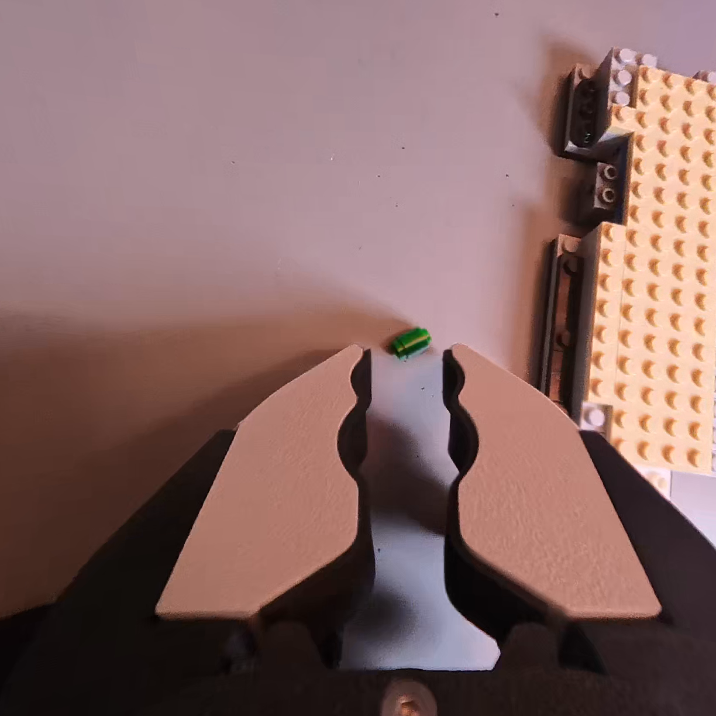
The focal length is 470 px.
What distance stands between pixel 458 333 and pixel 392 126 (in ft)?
0.242

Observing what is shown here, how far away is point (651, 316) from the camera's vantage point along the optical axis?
0.134m

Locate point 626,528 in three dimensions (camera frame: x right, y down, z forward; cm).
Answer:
(4.3, 2.7, 6.9)

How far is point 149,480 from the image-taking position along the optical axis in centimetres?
14.1

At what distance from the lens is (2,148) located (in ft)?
0.511

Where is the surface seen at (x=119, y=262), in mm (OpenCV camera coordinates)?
(-70, -28, 151)

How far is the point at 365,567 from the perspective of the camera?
0.239ft

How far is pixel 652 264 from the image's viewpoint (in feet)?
0.452

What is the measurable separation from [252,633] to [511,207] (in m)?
0.148

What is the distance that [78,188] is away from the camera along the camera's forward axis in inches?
6.09

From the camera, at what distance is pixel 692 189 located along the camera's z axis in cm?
14.3

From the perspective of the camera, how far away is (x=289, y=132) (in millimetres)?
161

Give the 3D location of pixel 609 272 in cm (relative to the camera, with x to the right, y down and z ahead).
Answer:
(7.7, -2.6, 13.7)

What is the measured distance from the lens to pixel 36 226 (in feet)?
0.499
